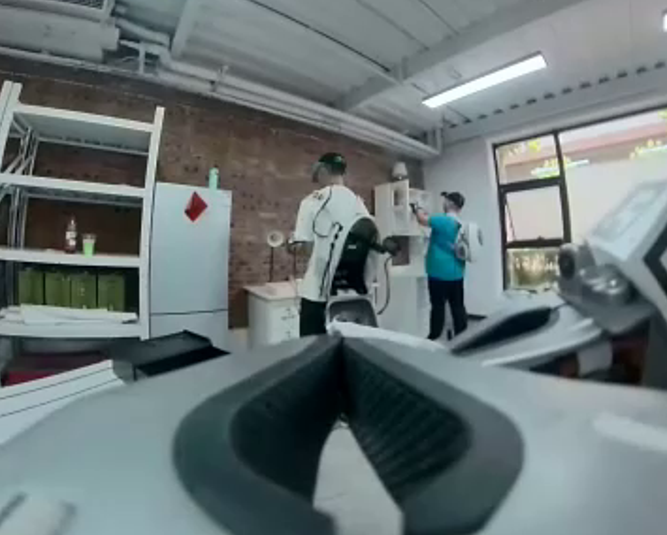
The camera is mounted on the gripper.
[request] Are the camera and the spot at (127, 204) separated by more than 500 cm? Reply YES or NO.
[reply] NO
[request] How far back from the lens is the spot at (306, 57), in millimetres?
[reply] Roughly 2221 mm.
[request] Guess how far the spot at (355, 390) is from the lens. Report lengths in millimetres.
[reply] 108 mm or so.
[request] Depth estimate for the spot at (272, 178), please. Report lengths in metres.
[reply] Maybe 2.806 m.
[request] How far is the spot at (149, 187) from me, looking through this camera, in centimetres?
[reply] Around 155.9 cm.
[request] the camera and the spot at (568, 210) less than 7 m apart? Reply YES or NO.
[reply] YES
